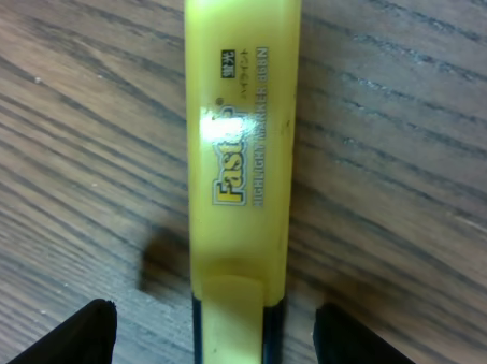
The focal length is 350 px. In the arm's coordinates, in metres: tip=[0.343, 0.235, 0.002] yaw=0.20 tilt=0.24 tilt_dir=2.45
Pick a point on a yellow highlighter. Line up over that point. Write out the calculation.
Yellow highlighter: pixel (240, 31)
Going straight down, the gripper lands at: (216, 319)
Gap right in the image ≈ 0.005 m
Gap up in the image ≈ 0.071 m
Image right, in the arm's axes = (cos(yaw), sin(yaw)) = (cos(0.20), sin(0.20)) = (0.980, 0.199)
Image up, in the arm's axes = (-sin(yaw), cos(yaw)) = (-0.199, 0.980)
Move = gap right × image right + gap up × image up = 0.005 × (0.980, 0.199) + 0.071 × (-0.199, 0.980) = (-0.009, 0.071) m
New position = tip + move = (0.343, 0.235) + (-0.009, 0.071) = (0.334, 0.306) m
Distance to move = √((-0.009)² + 0.071²) = 0.072 m
Lined up already (within 0.02 m)? 0.072 ≥ 0.02, so no
